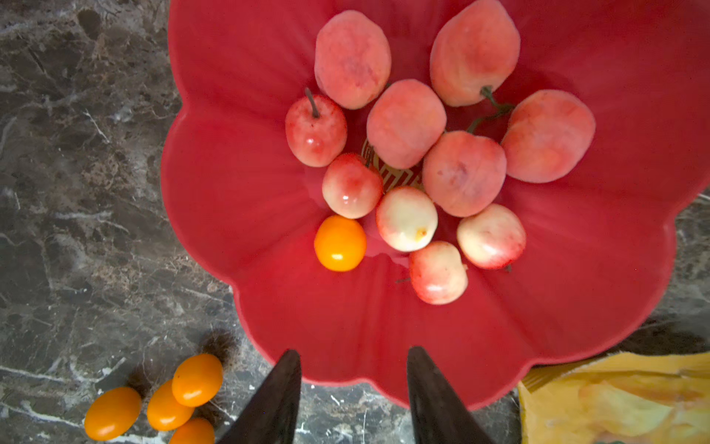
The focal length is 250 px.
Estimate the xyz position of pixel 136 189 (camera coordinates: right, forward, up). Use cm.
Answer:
(-16.1, 18.4, 2.2)

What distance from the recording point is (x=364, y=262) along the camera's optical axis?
173 millimetres

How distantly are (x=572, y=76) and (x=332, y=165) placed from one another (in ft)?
0.433

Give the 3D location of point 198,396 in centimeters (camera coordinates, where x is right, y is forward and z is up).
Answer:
(-11.2, 17.9, -11.8)

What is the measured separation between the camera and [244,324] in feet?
0.446

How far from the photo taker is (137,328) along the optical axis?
206mm

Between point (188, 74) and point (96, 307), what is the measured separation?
208mm

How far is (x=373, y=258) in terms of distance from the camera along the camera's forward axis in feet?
0.574

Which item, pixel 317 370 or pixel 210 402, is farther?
pixel 210 402

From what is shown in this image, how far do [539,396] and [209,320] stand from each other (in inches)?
9.72

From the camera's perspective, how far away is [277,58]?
13.8 cm

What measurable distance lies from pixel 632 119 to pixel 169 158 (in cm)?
22.3

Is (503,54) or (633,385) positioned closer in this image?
(503,54)

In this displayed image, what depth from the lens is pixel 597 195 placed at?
0.129 m

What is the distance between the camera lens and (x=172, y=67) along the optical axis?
11.6cm

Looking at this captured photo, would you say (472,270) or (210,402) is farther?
(210,402)

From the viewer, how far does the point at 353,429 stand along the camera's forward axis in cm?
20.6

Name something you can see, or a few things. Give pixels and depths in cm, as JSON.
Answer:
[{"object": "fruit bowl", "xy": [230, 161], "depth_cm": 14.0}]
